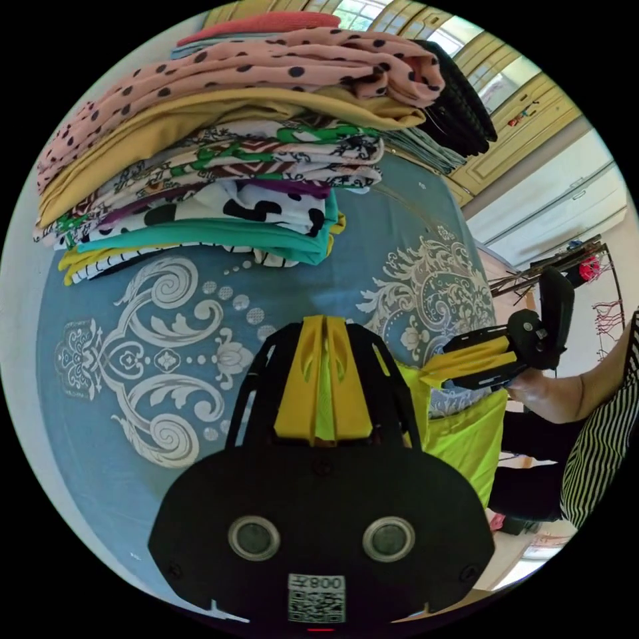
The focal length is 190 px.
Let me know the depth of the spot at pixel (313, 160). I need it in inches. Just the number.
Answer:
3.2
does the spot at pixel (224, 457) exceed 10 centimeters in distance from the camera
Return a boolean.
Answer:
False
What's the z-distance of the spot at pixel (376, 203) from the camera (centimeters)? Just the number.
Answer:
31.0
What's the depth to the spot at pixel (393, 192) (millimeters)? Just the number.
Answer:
337
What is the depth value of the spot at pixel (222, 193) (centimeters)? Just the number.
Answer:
10.5
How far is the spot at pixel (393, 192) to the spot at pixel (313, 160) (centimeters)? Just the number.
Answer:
36.7
